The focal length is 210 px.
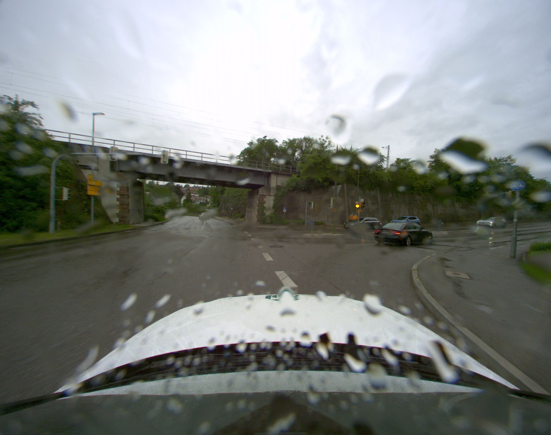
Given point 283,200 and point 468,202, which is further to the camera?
point 468,202

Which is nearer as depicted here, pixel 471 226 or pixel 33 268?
pixel 33 268

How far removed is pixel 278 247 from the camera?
10317 mm

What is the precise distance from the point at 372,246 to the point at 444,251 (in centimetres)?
317

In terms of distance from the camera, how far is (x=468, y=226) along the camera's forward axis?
3016 cm

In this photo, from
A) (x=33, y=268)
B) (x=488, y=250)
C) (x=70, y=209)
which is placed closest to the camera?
(x=33, y=268)

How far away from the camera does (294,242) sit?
1230cm

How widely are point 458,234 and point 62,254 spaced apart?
28769 millimetres

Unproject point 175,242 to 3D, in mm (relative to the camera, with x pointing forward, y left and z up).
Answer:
(12417, 6256, -1542)

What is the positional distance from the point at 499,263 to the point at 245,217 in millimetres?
34633

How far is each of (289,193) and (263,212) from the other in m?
4.91

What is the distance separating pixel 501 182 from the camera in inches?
1744

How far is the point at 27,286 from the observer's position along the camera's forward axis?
4.47 meters

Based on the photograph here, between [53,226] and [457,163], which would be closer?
[53,226]

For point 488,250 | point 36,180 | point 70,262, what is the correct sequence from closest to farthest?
point 70,262 < point 488,250 < point 36,180

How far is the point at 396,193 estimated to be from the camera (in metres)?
32.2

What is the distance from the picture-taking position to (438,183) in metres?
35.9

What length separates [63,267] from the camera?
620 cm

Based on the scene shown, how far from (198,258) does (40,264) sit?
4.78 meters

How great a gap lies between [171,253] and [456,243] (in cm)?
1709

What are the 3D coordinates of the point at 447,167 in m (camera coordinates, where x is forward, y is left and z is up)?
(38.72, -31.56, 8.97)

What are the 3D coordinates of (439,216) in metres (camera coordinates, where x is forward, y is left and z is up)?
(34.89, -27.04, -0.02)

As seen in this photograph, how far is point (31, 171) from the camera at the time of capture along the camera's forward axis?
14.7 m
